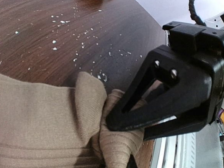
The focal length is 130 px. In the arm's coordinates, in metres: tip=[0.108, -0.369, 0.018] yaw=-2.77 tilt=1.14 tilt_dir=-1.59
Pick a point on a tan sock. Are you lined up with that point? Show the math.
Tan sock: at (33, 113)
Spot straight below the gripper: (118, 160)
Offset right in the image ~ -0.069 m
Offset up in the image ~ 0.024 m
Image right, in the arm's axes = (cos(yaw), sin(yaw)) = (cos(-2.77), sin(-2.77)) = (-0.932, -0.363)
Image up, in the arm's axes = (-sin(yaw), cos(yaw)) = (0.363, -0.932)
Move = offset right * image right + offset up * image up = -0.069 * (-0.932, -0.363) + 0.024 * (0.363, -0.932) = (0.073, 0.003) m
Goal = tip + move = (0.108, -0.369) + (0.073, 0.003) = (0.181, -0.366) m
Distance to move = sqrt(0.073**2 + 0.003**2) = 0.073 m
Lined up (within 0.02 m)? 0.073 >= 0.02, so no
